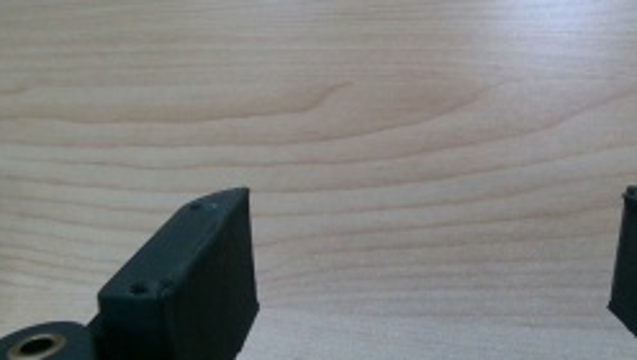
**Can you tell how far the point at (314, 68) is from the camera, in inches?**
8.2 in.

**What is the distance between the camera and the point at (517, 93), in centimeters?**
17.6 cm.

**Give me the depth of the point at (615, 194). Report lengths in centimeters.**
14.5 cm.

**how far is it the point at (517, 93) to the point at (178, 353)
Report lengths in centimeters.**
14.2 cm.

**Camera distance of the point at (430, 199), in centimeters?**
16.0 cm.

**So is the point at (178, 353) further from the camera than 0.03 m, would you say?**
Yes.

